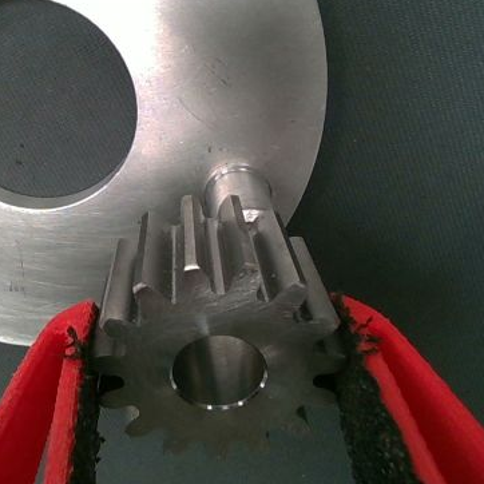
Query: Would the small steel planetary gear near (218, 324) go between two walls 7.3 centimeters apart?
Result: Yes
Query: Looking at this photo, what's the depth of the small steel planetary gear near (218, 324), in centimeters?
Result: About 7.9 centimeters.
